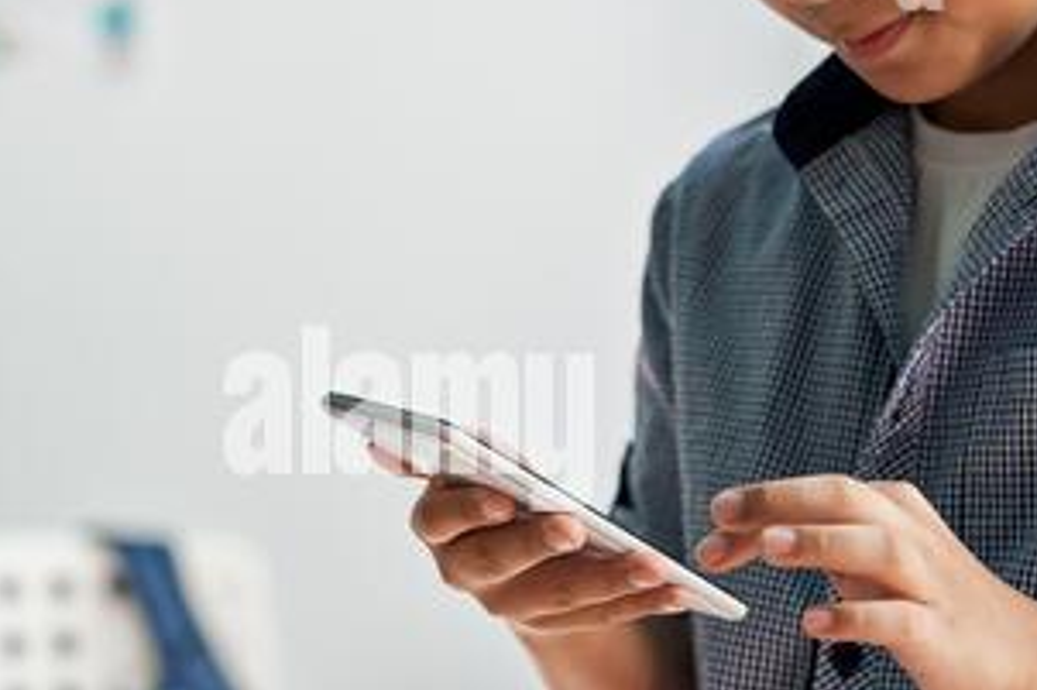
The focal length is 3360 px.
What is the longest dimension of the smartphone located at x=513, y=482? ~0.5 feet
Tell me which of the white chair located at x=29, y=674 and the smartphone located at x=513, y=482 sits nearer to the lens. the smartphone
